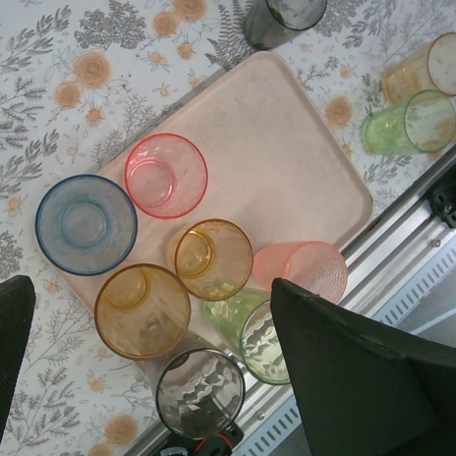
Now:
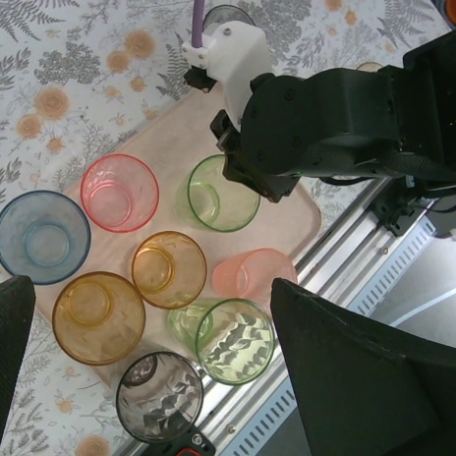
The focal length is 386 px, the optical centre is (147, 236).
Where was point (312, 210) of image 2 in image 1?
[363, 197]
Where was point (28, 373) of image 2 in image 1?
[61, 352]
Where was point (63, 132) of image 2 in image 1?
[103, 102]
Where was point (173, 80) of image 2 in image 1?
[224, 46]
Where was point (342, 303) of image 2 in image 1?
[385, 295]
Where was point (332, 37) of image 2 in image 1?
[406, 1]
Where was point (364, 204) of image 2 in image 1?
[419, 192]
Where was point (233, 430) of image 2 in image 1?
[262, 417]
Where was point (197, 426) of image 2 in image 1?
[229, 411]
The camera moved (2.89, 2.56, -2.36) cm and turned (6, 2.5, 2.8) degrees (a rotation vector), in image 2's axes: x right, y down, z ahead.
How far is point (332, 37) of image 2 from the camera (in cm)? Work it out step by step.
Match in image 1: (406, 1)
Lens distortion: small
Without the rotation = (406, 1) rotated by (-6, -2.5, -2.8) degrees = (359, 48)
Disparity in x = 359 - 332 = 27 px
Pixels from centre = 359 - 147 = 212 px
Depth = (focal length * move right - pixels from centre * move ahead) / disparity = (386 * 2.89 - 212 * (-2.36)) / 27 = (1115.54 - (-500.32)) / 27 = 1615.86 / 27 = 59.8 cm
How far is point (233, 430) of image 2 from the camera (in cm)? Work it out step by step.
Match in image 1: (262, 417)
Lens distortion: small
Without the rotation = (262, 417) rotated by (-6, -2.5, -2.8) degrees = (260, 460)
Disparity in y = 460 - 430 = 30 px
Pixels from centre = 460 - 236 = 224 px
Depth = (focal length * move down - pixels from centre * move ahead) / disparity = (386 * 2.56 - 224 * (-2.36)) / 30 = (988.16 - (-528.64)) / 30 = 1516.8 / 30 = 50.6 cm
